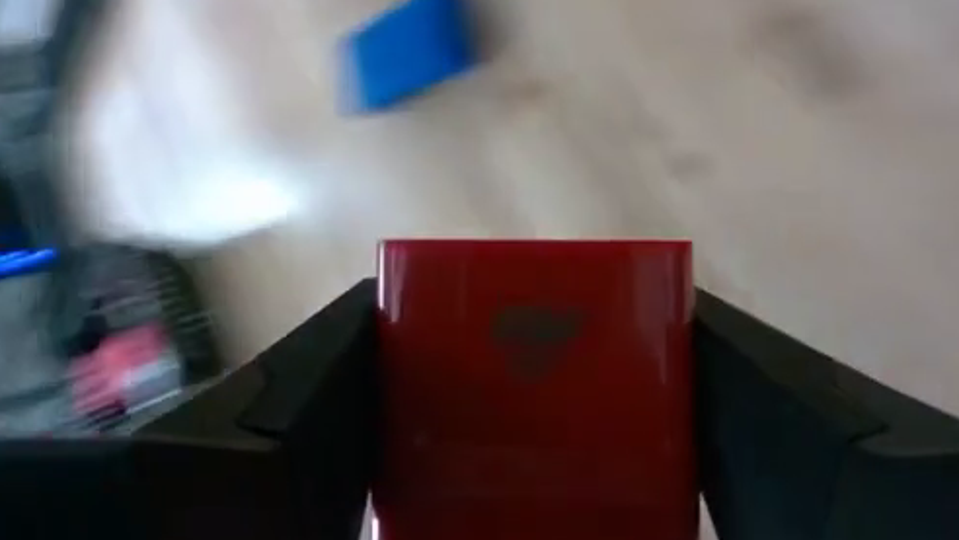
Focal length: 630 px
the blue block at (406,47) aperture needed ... 1.3 in
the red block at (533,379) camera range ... 3.2 in
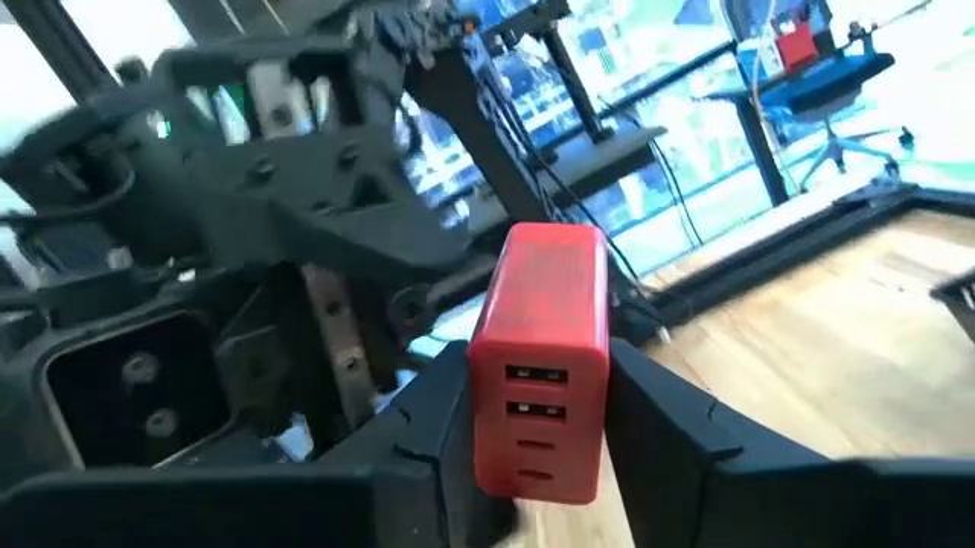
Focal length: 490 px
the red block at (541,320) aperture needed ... 1.0 in
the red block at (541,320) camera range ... 3.7 in
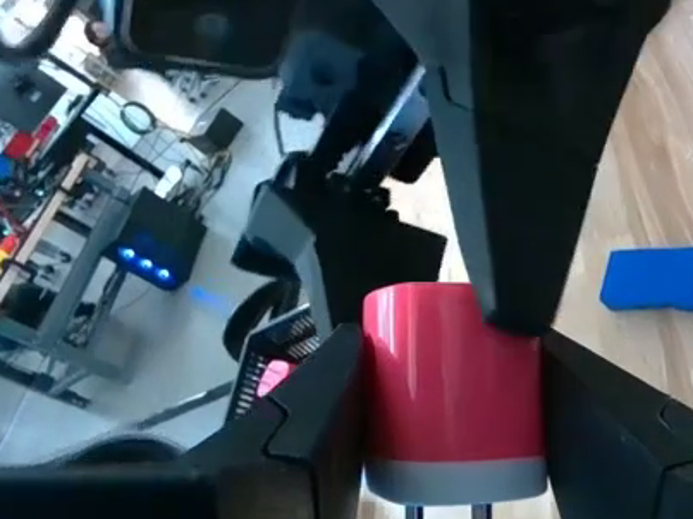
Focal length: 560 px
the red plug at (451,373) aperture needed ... 1.1 in
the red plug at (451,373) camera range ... 3.3 in
